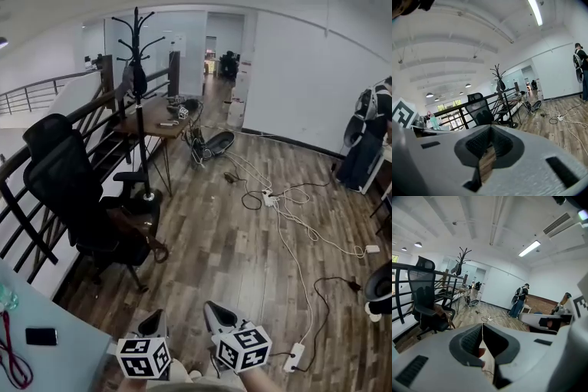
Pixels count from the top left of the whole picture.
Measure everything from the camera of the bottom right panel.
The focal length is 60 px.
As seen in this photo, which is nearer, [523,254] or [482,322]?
[482,322]

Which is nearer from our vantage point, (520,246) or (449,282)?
(449,282)

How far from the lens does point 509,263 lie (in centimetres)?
319.2

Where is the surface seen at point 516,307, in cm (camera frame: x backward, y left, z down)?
(-294.5, -143.6, 71.0)

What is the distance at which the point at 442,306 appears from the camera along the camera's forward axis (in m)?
0.78

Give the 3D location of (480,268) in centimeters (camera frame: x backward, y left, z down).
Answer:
(-479.6, 78.5, -221.4)

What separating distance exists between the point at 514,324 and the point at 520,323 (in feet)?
1.66

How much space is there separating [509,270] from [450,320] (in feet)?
11.80

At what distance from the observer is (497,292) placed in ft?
11.26

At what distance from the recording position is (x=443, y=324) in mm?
490

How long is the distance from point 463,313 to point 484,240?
388.2 centimetres

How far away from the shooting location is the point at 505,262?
3.15m

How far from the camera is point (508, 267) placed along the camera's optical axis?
321.8cm

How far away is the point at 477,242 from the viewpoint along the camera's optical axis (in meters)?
2.73

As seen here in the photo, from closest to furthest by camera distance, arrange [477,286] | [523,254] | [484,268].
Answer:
[523,254]
[484,268]
[477,286]

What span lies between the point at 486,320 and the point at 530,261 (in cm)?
401.9

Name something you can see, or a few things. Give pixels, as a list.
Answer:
- chair (424,296)

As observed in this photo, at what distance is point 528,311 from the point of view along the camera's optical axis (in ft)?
9.32
